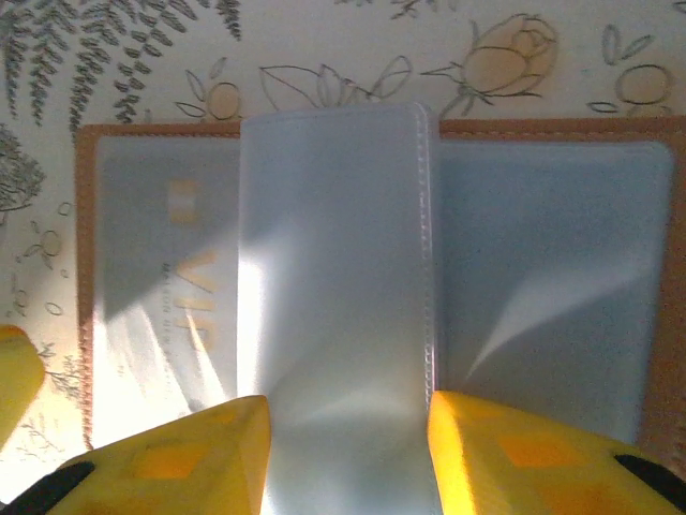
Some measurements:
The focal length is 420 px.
In the robot's wrist image, does the tool tip move up or down to aim at the pale grey-bluish plastic credit card @ (161, 268)? Answer: Up.
How far is it, along the gripper's heading, from the fingertips to the pale grey-bluish plastic credit card @ (161, 268)? Use mm. Answer: 33 millimetres.
Relative to my fingertips, how far to the side is the pale grey-bluish plastic credit card @ (161, 268)? Use mm. Answer: 52 millimetres to the left.
